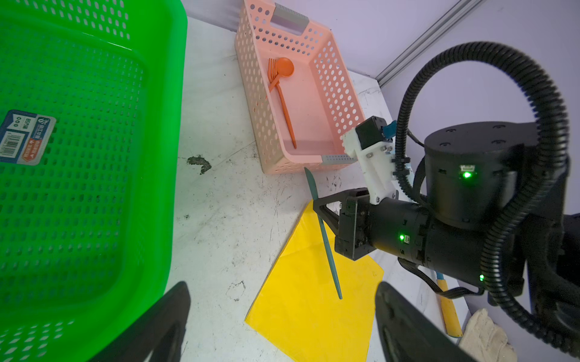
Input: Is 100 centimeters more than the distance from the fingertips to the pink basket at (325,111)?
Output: Yes
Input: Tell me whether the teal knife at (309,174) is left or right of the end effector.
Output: Right
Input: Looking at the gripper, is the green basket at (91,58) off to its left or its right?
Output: Left
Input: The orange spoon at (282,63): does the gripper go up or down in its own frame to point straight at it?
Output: Up
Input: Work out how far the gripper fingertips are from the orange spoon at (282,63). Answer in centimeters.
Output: 43.3 centimeters
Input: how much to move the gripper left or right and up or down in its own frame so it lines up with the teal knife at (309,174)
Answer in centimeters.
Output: 4.5 centimeters right / 6.2 centimeters down
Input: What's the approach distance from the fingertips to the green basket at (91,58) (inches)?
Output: 9.5 inches
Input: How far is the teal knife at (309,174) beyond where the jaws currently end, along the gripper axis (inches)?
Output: 9.9 inches
